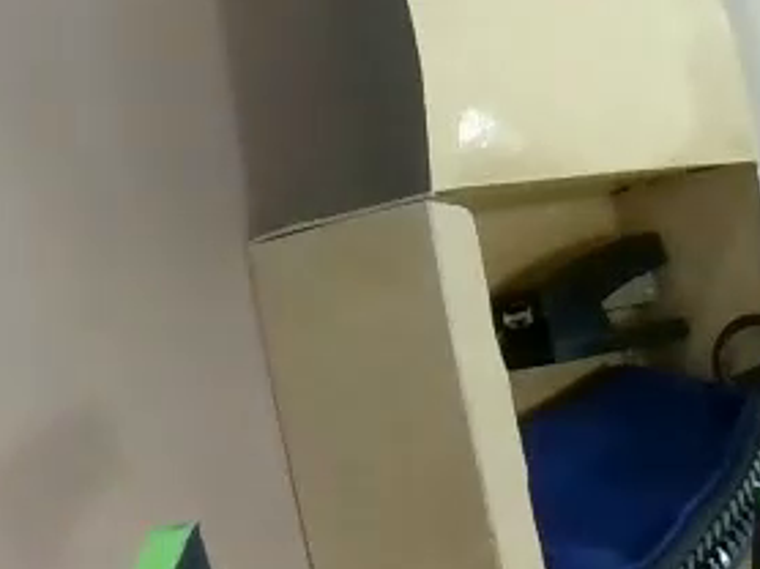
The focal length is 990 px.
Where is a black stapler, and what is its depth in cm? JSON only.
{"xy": [583, 307], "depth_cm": 42.7}
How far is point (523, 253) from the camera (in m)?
0.440
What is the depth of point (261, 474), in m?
0.315
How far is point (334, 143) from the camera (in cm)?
36.2
